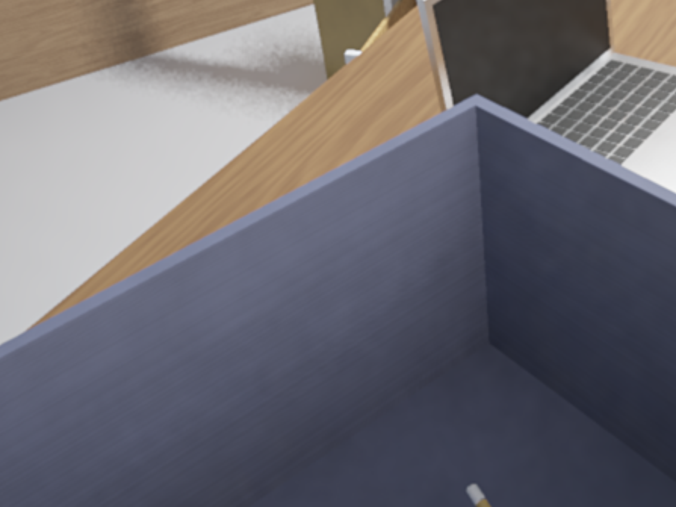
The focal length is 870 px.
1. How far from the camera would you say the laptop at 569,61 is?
about 94.1cm
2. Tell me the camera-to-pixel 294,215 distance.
about 51.1cm
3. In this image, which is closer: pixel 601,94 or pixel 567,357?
pixel 567,357
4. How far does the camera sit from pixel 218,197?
about 91.9cm
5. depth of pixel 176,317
about 49.4cm
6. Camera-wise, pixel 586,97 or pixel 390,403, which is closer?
pixel 390,403
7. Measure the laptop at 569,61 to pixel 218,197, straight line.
about 40.4cm
